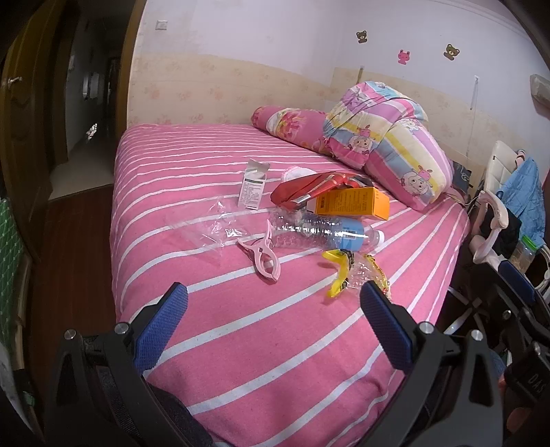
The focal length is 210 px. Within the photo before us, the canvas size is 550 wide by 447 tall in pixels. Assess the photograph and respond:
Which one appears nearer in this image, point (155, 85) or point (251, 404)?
point (251, 404)

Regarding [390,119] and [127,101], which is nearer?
[390,119]

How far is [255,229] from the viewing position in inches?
14.59

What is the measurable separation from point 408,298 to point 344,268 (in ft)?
0.511

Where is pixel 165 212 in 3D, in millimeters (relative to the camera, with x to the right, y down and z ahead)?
(-199, -21, 353)

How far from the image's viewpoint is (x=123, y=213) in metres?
0.373

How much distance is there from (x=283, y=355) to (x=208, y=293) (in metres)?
0.113

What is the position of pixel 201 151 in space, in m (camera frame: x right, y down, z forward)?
(-0.257, -0.260, 0.693)

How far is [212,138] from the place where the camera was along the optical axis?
91.3 centimetres

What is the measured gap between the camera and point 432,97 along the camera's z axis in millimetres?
1237

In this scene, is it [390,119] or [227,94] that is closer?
[390,119]

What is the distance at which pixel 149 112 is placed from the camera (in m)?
1.211

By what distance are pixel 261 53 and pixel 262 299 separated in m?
1.967

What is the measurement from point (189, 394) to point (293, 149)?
982 mm

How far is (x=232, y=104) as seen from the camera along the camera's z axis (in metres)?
1.582

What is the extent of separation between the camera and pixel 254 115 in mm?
1299

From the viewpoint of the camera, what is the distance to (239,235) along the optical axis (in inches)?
13.60

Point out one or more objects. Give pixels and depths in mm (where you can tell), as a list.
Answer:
- bed (206, 165): 580 mm
- pink clip (263, 254): 291 mm
- red wrapper (303, 191)
- small white box (253, 189): 398 mm
